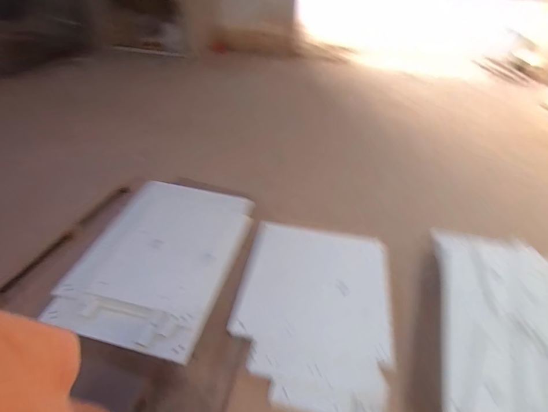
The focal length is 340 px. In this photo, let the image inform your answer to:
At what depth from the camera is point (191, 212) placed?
192.9 cm

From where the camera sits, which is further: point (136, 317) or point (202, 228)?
point (202, 228)

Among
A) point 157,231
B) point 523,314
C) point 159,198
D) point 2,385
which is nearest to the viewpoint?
point 2,385

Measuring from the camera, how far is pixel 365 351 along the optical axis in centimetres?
128.1

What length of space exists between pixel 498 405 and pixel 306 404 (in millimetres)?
653

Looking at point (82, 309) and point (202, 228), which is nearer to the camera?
point (82, 309)

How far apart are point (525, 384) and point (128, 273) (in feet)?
5.42

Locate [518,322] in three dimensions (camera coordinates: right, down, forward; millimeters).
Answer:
(994, 472, 1371)

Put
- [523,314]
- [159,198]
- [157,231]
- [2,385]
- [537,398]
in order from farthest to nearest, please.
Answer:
[159,198]
[157,231]
[523,314]
[537,398]
[2,385]

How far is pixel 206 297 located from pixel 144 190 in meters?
1.08

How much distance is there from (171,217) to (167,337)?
2.301ft

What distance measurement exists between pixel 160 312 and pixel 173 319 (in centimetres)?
6.4

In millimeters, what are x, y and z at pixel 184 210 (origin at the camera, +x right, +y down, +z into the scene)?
(-514, 25, 1928)

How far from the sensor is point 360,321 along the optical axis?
4.287 feet

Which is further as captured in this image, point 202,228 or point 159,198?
point 159,198

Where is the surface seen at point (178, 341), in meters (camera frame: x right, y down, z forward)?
(-0.389, 0.549, 1.370)

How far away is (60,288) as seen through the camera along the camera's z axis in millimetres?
1530

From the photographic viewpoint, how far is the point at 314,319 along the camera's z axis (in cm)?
134.8

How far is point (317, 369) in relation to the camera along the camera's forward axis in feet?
4.22

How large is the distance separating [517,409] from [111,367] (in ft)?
4.84

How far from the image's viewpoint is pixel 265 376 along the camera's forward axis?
1.30 m

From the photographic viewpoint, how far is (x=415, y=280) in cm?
173.2

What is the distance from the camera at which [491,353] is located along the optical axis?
1.28 meters
